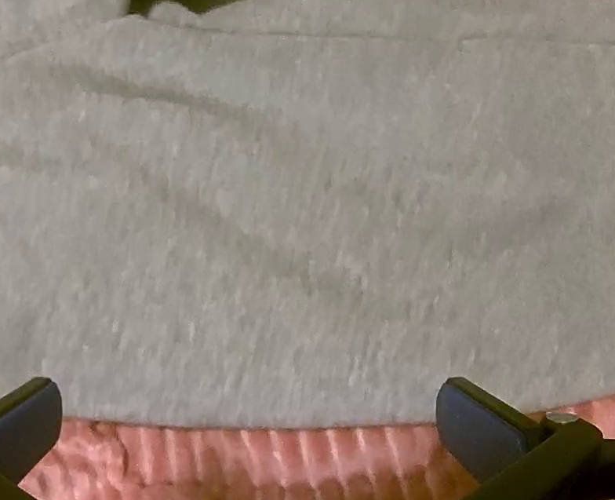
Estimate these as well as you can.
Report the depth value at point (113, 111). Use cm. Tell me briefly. 30.5 cm.
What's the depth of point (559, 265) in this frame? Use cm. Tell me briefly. About 26.4 cm from the camera.
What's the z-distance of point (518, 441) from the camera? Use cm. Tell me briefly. Approximately 10.2 cm.
